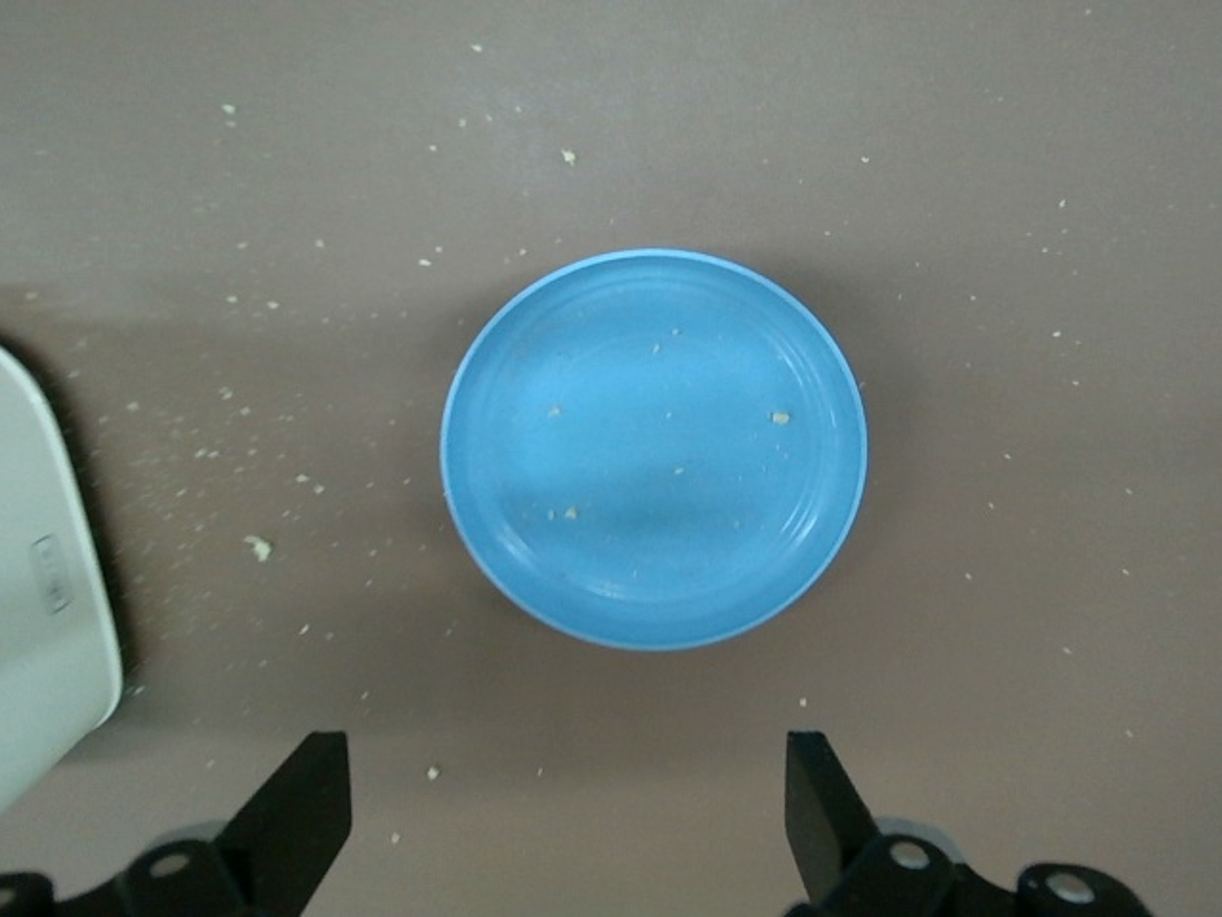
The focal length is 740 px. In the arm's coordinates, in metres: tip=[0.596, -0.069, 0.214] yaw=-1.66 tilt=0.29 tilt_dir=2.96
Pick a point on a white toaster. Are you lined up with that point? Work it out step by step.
White toaster: at (39, 574)
Going straight down, the gripper lands at: (606, 434)
Gap right in the picture ≈ -0.265 m
Gap up in the picture ≈ -0.050 m
Picture right, in the arm's axes = (cos(yaw), sin(yaw)) = (cos(-1.66), sin(-1.66)) = (-0.089, -0.996)
Picture up, in the arm's axes = (-sin(yaw), cos(yaw)) = (0.996, -0.089)
Move = gap right * picture right + gap up * picture up = -0.265 * (-0.089, -0.996) + (-0.050) * (0.996, -0.089) = (-0.026, 0.268) m
New position = tip + move = (0.596, -0.069) + (-0.026, 0.268) = (0.570, 0.199) m
Distance to move = sqrt((-0.026)^2 + 0.268^2) = 0.269 m
Lined up (within 0.02 m)? 0.269 >= 0.02, so no
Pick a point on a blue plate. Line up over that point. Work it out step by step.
Blue plate: at (653, 449)
Going straight down, the gripper lands at: (606, 434)
Gap right in the picture ≈ 0.023 m
Gap up in the picture ≈ -0.008 m
Picture right, in the arm's axes = (cos(yaw), sin(yaw)) = (cos(-1.66), sin(-1.66)) = (-0.089, -0.996)
Picture up, in the arm's axes = (-sin(yaw), cos(yaw)) = (0.996, -0.089)
Move = gap right * picture right + gap up * picture up = 0.023 * (-0.089, -0.996) + (-0.008) * (0.996, -0.089) = (-0.010, -0.022) m
New position = tip + move = (0.596, -0.069) + (-0.010, -0.022) = (0.586, -0.091) m
Distance to move = sqrt((-0.010)^2 + (-0.022)^2) = 0.024 m
Lined up before moving (within 0.02 m)? 0.024 >= 0.02, so no
